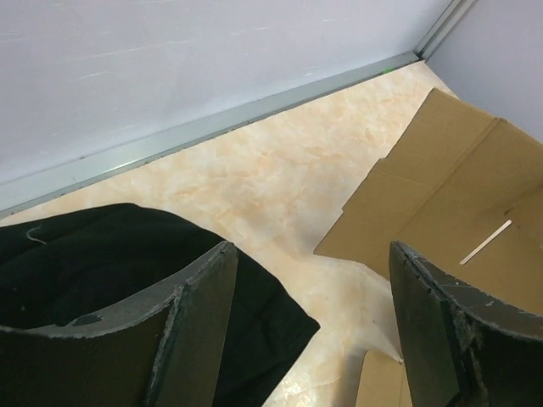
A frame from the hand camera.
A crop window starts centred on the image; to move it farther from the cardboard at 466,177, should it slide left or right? left
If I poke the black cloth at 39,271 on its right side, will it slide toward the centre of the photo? no
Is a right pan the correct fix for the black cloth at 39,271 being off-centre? no
